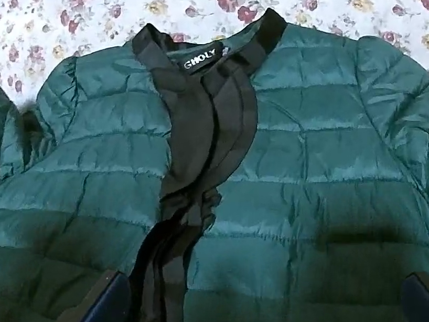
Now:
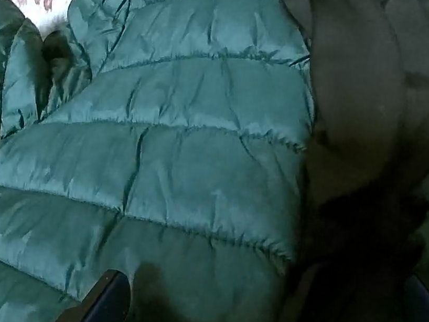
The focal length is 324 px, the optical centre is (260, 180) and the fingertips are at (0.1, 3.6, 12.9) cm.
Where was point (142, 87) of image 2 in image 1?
[86, 151]
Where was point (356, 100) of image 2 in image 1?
[188, 150]
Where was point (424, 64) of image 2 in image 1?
[231, 126]
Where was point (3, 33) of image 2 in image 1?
[0, 111]
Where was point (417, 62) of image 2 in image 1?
[227, 125]
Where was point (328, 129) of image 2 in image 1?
[174, 167]
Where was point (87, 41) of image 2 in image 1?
[52, 121]
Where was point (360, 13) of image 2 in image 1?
[199, 102]
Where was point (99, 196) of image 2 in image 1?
[62, 209]
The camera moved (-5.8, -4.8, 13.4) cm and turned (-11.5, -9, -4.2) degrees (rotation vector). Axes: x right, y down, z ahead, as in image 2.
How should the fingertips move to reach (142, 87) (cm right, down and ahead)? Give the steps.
Match in image 1: (86, 151)
Lens distortion: large, but it mostly cancels out here
Without the rotation = (86, 151) rotated by (11.5, 9, 4.2) degrees = (146, 77)
Parallax in y = 77 - 87 = -10 px
Pixels from centre = 77 - 180 = -103 px
Depth = (focal length × move down - pixels from centre × move ahead) / parallax = (324 × (-4.8) - (-103) × 13.4) / (-10) = (-1555.2 - (-1380.2)) / (-10) = -175 / (-10) = 17.5 cm
Right of the camera ≈ -6.9 cm
Down from the camera ≈ -5.4 cm
Offset = (right, down, depth) - fingertips = (-6.9, -5.4, 17.5) - (0.1, 3.6, 12.9) = (-7.0, -9.0, 4.6) cm
Between the fingers? no
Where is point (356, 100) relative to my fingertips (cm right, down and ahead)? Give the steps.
Match in image 1: (188, 150)
Lens distortion: too large to triangulate
Estimated depth ≈ 13.5 cm
Right of the camera ≈ 4.2 cm
Down from the camera ≈ -3.5 cm
Offset = (right, down, depth) - fingertips = (4.2, -3.5, 13.5) - (0.1, 3.6, 12.9) = (4.1, -7.1, 0.6) cm
Between the fingers? no
